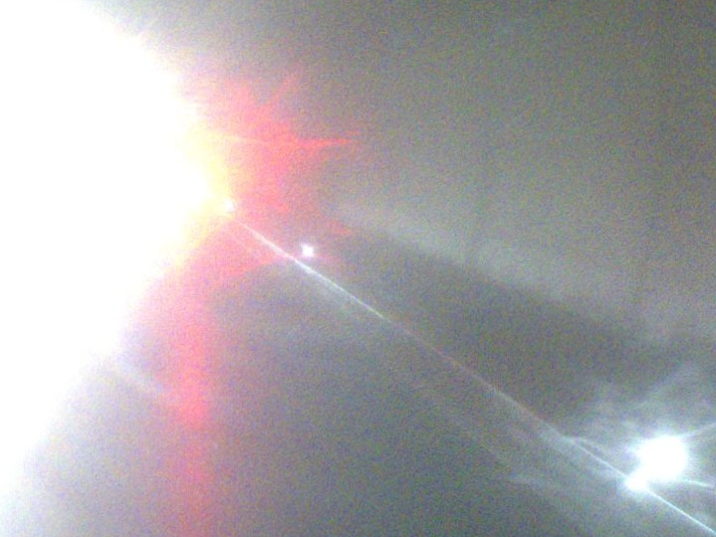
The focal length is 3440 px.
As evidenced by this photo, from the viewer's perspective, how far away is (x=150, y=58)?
94.9 ft

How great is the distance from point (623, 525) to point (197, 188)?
15.5 m

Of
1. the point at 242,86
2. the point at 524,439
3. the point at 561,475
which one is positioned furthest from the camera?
the point at 242,86

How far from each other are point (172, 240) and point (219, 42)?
1708 millimetres

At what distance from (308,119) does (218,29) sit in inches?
42.5

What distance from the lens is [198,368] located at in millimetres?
29097

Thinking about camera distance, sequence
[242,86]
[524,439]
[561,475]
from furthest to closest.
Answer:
1. [242,86]
2. [524,439]
3. [561,475]

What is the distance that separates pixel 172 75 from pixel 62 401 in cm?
290

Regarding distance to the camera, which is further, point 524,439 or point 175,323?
point 175,323

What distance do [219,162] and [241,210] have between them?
533 mm

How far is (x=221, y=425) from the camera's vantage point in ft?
95.2

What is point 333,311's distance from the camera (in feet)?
95.8

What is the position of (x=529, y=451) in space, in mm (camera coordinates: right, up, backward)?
(832, -885, -16890)

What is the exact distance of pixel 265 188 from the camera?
29.1 meters

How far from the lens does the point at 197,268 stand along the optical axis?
29158 mm

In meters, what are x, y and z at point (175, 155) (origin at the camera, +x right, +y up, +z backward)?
(-1.55, 0.95, -29.05)

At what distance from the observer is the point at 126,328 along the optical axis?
95.7 ft

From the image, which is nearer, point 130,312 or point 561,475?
point 561,475

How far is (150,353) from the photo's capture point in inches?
1146

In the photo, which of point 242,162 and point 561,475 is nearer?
point 561,475

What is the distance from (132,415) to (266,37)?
11.1ft

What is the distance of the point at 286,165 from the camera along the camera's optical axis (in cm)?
2914

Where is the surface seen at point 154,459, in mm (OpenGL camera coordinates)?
(-1706, -1587, -28840)
